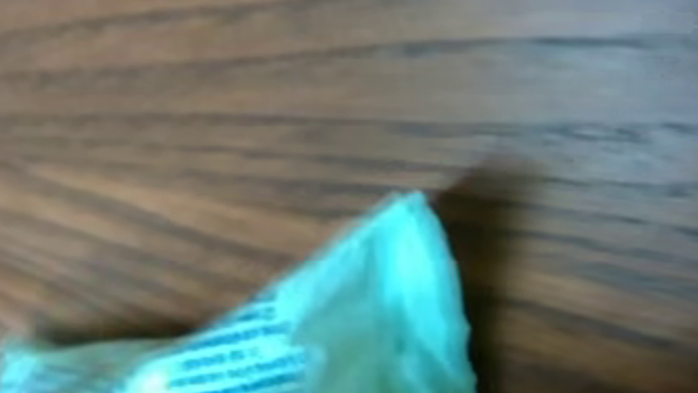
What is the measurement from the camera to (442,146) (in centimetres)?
8.9

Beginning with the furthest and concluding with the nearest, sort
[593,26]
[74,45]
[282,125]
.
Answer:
[74,45] → [282,125] → [593,26]

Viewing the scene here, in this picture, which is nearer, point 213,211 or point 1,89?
point 213,211

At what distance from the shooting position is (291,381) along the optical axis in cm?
8.2

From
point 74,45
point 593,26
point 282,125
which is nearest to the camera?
point 593,26

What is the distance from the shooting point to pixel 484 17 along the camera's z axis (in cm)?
8.2

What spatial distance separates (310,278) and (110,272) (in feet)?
0.21

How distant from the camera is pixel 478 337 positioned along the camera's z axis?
0.09m

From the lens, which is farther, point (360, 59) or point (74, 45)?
point (74, 45)

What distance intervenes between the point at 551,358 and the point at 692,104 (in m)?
0.04

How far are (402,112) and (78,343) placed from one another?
0.322 ft

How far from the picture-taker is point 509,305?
0.09 metres

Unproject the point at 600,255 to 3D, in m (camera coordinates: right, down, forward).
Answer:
(0.029, 0.007, 0.081)

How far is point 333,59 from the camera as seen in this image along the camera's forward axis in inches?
3.71

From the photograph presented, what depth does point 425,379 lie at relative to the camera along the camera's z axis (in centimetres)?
8.4

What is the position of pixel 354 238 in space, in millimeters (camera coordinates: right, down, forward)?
(1, 6, 88)

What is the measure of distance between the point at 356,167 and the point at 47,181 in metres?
0.08

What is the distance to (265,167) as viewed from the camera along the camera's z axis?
0.10 m

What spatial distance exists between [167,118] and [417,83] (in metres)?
0.05

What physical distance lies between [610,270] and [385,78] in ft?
0.12

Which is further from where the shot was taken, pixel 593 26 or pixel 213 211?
pixel 213 211

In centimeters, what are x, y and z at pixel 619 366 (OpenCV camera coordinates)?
(3.2, 2.1, 8.3)

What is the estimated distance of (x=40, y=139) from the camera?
0.14m
